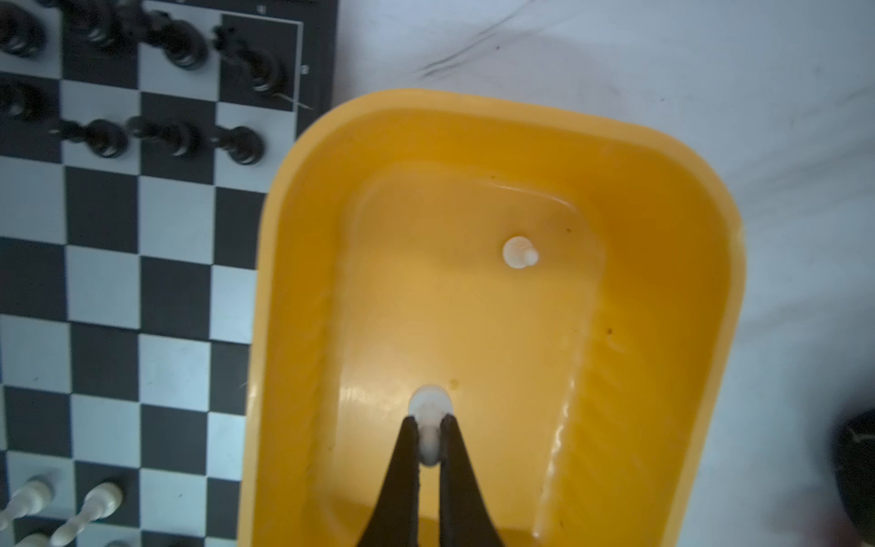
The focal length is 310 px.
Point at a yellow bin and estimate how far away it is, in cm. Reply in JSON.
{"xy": [575, 352], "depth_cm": 16.9}
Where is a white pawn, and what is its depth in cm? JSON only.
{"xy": [101, 504], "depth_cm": 15.8}
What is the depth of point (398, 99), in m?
0.095
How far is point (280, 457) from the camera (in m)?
0.129
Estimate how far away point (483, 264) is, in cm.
16.4
